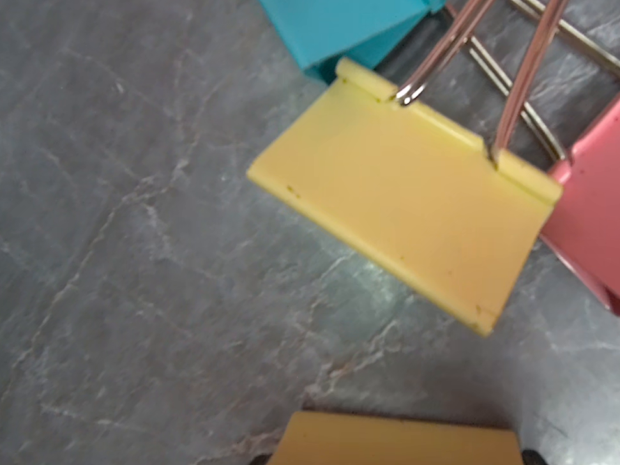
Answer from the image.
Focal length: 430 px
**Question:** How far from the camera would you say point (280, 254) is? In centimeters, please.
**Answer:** 10.7 cm.

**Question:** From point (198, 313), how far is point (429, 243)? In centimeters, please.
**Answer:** 6.4 cm.

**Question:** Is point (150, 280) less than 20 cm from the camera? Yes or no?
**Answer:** Yes.

